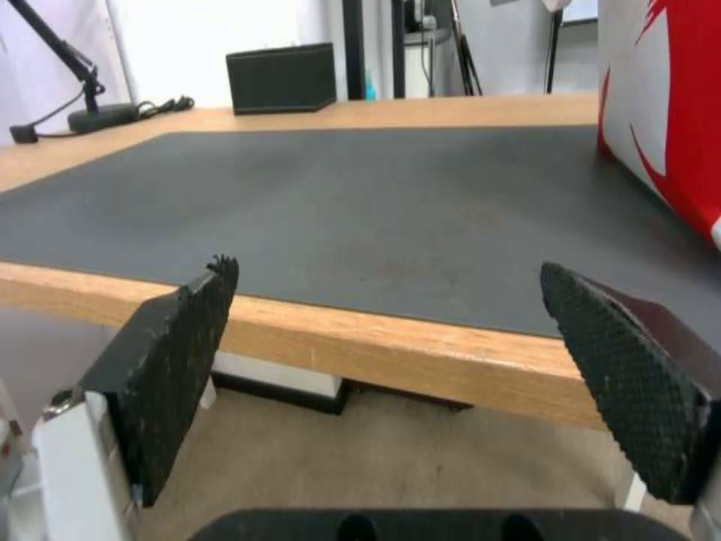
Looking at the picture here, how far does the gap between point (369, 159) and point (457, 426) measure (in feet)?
2.87

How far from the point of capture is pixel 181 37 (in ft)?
3.01

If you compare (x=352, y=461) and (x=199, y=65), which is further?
(x=352, y=461)

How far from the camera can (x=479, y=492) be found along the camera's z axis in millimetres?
984

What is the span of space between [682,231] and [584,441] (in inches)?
38.54

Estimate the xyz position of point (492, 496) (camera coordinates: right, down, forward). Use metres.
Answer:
(0.347, 0.453, 0.973)

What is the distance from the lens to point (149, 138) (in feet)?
2.24

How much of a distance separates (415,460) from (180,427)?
3.537 ft

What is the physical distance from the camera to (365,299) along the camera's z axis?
243 mm

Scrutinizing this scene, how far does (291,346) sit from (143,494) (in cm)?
15.6

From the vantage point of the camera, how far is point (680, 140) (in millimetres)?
226

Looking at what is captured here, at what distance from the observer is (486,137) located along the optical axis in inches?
19.38

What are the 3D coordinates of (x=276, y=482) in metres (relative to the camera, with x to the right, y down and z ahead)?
(-0.251, 0.468, 1.071)

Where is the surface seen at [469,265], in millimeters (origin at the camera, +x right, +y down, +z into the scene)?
(76, -2, 262)

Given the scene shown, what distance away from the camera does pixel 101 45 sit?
3.088 ft

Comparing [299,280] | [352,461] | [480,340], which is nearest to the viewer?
[480,340]

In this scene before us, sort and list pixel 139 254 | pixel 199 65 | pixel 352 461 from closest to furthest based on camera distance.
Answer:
pixel 139 254
pixel 199 65
pixel 352 461

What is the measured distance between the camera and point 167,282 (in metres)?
0.28

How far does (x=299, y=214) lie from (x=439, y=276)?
0.507 ft

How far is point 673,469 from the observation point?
0.241 ft

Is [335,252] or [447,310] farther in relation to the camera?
[335,252]

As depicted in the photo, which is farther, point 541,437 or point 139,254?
point 541,437

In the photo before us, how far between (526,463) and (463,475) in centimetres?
18.0
